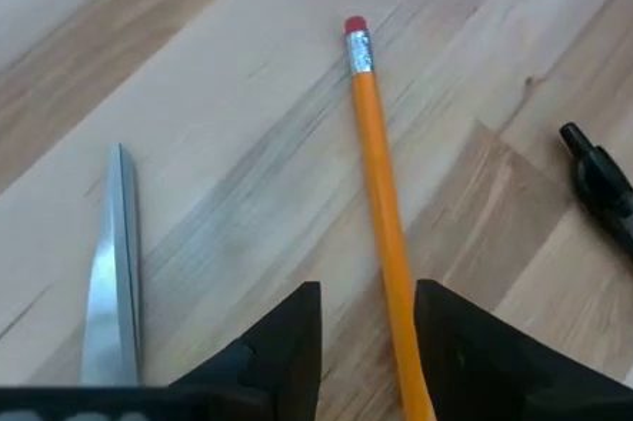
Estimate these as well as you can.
Please say distance from gripper finger tip until the orange pencil seen at (382,231).
Approx. 2.9 centimetres
Please say distance from gripper finger tip until the scissors seen at (112,266).
Approx. 7.1 centimetres
